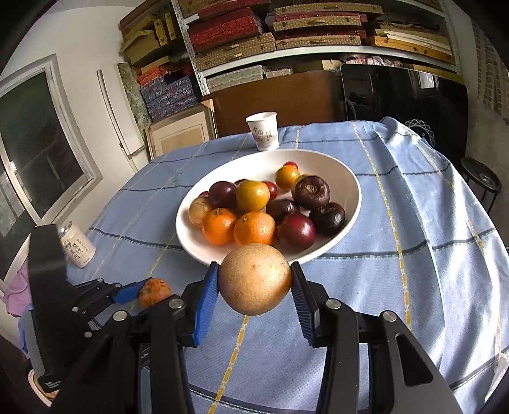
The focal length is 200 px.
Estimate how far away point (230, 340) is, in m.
0.160
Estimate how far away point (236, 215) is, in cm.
24.1
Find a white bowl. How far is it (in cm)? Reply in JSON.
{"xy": [347, 188], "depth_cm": 24.4}
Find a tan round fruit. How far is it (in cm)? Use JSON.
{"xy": [254, 279], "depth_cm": 10.3}
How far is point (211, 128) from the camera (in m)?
1.235
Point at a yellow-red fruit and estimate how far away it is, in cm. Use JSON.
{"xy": [252, 195], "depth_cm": 21.7}
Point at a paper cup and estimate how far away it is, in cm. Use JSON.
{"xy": [263, 131], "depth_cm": 42.0}
